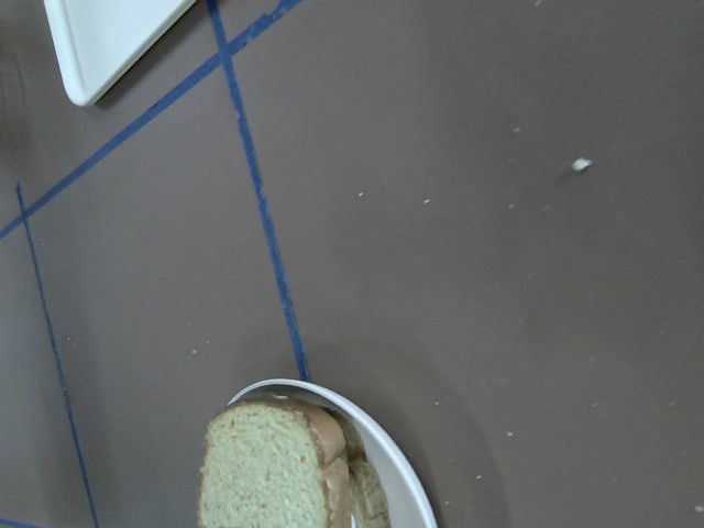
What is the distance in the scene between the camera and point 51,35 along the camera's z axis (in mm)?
523

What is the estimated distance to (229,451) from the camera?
31.5cm

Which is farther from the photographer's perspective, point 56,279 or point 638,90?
point 56,279

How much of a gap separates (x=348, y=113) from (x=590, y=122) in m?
0.138

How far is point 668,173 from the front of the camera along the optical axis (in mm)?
213

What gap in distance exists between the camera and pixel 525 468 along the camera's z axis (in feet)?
0.874

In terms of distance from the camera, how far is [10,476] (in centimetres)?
76.3

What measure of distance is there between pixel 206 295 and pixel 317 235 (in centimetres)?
13.3

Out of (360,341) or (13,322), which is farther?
(13,322)

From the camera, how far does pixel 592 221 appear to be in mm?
233

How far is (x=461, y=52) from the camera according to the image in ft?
0.855

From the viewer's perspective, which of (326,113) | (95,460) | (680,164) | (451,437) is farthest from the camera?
(95,460)

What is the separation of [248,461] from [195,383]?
0.503 feet

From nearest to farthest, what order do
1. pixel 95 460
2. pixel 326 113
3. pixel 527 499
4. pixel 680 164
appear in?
1. pixel 680 164
2. pixel 527 499
3. pixel 326 113
4. pixel 95 460

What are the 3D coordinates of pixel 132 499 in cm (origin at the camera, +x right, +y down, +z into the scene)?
(-23.2, 25.0, 53.4)

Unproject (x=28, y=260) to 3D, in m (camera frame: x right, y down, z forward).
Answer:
(-0.403, -0.003, 0.628)

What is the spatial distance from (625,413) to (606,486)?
39 mm

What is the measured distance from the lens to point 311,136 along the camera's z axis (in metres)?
0.327

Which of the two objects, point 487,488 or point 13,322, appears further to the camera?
point 13,322

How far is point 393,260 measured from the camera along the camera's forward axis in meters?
0.301

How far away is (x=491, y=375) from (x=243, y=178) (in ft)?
0.719

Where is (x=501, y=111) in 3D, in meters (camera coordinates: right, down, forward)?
(0.073, -0.075, 0.252)

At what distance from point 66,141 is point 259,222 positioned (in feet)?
0.979
